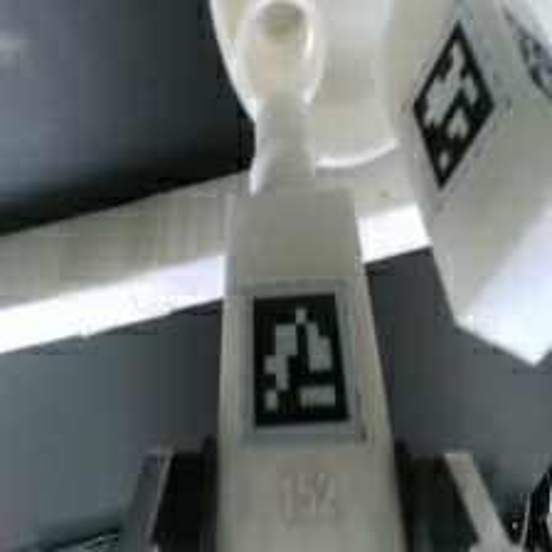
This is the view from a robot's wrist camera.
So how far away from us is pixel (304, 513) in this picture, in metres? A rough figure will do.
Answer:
around 0.07 m
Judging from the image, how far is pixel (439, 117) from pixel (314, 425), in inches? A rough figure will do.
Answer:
around 3 in
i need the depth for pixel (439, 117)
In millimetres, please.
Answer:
around 119 mm
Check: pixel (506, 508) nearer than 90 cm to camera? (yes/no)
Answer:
yes
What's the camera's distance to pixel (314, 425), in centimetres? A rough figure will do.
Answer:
around 7 cm
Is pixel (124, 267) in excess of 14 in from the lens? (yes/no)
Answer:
no
